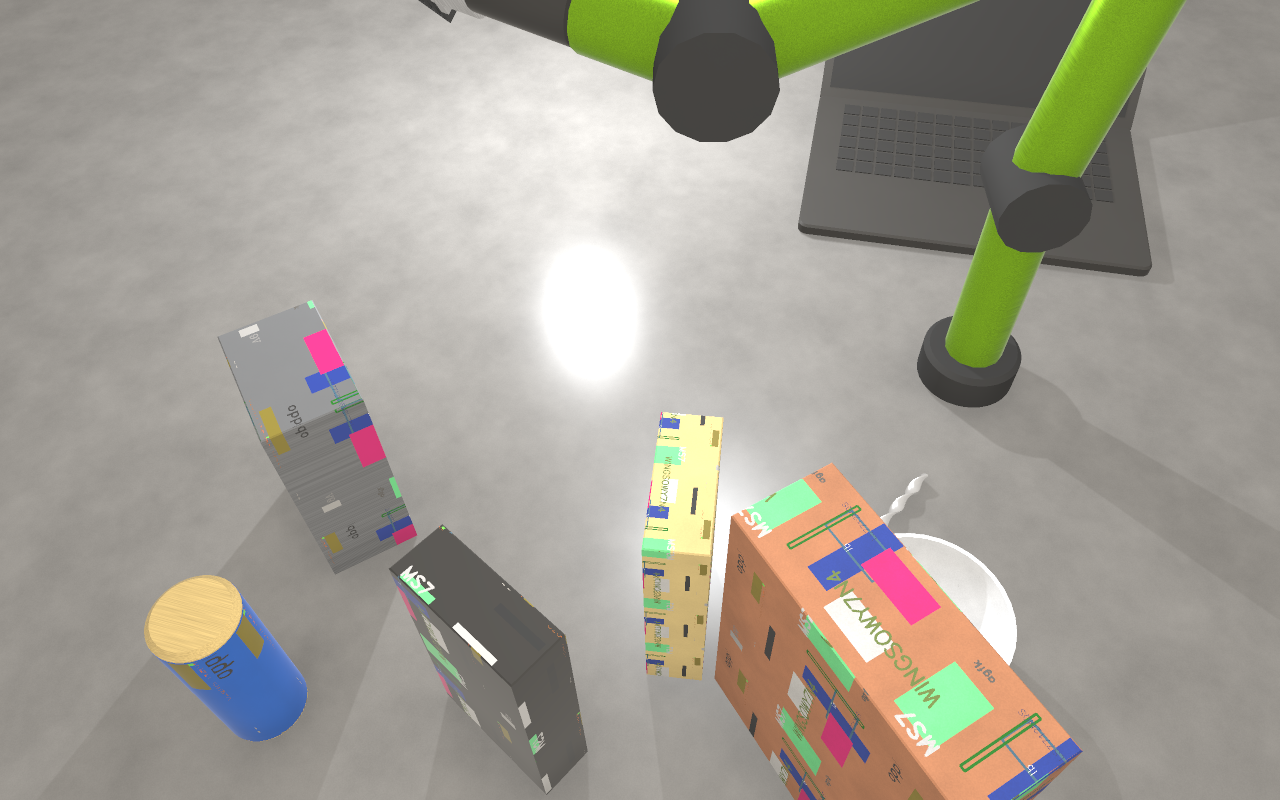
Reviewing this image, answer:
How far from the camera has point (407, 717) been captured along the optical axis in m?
0.63

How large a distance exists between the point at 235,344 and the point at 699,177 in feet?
1.68

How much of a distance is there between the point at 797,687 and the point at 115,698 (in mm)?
460

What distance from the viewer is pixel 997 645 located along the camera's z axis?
2.041 ft

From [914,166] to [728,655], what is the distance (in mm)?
576

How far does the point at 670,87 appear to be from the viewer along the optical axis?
17.43 inches

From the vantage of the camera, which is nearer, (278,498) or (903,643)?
(903,643)

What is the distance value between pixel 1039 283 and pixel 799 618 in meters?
0.54

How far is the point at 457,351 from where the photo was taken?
2.716ft

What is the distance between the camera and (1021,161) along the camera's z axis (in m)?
0.62

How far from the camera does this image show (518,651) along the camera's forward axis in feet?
1.54

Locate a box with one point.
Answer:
(495, 655)

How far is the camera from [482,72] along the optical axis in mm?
1091

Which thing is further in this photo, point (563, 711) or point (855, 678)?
point (563, 711)

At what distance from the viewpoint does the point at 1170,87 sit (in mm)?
1046

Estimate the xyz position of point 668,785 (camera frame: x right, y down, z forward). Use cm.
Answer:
(1.8, 24.2, 59.9)

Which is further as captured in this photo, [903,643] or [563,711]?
[563,711]

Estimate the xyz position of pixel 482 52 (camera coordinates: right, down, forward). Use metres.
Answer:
(-0.184, -0.406, 1.117)
